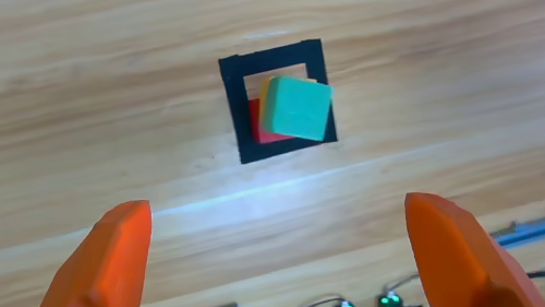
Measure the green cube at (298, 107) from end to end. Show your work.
Real span ≈ 6.1 cm
Edge pixels: (259, 101), (328, 112)
Span in the image = √((328 - 259)² + (112 - 101)²) = 70 px
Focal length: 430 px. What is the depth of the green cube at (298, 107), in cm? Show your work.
Depth = focal length × real span / span in the image = 430 × 6.1 / 70 = 37.5 cm
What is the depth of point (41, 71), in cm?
38.9
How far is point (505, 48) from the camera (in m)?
0.445
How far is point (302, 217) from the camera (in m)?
0.447
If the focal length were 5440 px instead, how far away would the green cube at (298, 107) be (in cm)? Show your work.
Depth = focal length × real span / span in the image = 5440 × 6.1 / 70 = 474.1 cm
